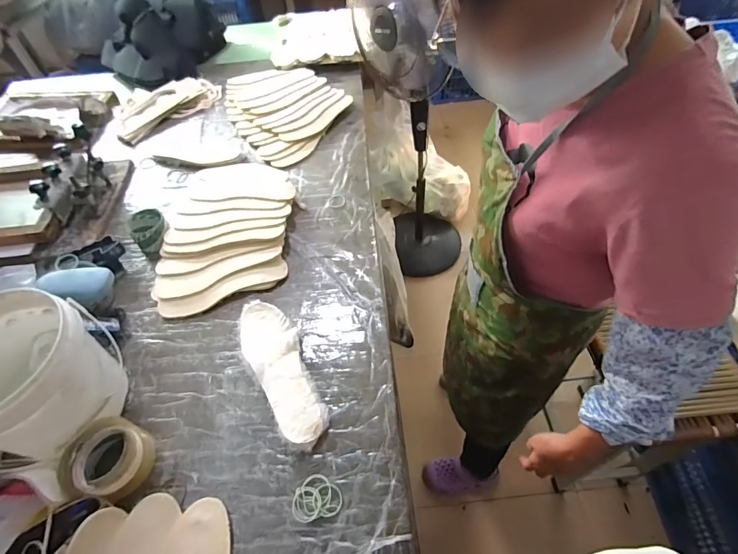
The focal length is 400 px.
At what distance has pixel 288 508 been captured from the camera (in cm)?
56.6

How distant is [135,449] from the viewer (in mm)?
569

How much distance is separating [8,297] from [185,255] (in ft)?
0.97

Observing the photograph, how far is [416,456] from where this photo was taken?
1344mm

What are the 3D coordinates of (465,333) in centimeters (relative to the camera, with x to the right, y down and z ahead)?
(20.3, 11.8, 84.2)

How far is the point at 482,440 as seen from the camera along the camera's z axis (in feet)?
2.97

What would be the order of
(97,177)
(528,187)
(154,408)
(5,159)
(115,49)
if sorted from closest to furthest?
(528,187), (154,408), (97,177), (5,159), (115,49)

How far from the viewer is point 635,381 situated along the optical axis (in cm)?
48.5

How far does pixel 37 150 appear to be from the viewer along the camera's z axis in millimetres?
1161

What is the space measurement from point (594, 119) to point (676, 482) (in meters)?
1.18

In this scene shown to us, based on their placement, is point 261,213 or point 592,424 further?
point 261,213

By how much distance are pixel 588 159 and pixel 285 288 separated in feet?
1.91

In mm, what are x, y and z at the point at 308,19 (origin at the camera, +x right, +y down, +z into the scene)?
(-246, -1046, 1630)

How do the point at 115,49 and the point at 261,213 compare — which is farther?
the point at 115,49

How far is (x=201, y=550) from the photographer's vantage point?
1.732 feet

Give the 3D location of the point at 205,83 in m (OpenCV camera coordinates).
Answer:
(-0.525, -0.620, 1.285)

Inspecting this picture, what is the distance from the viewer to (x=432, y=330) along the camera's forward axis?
153.9cm

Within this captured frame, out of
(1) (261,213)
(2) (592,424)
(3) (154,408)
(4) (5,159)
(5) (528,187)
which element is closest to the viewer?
(5) (528,187)

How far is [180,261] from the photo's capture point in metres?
0.84

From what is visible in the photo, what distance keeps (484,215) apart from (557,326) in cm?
20.5

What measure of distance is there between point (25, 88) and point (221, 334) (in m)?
1.21

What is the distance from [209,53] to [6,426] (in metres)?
1.45

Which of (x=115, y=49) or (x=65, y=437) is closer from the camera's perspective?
(x=65, y=437)
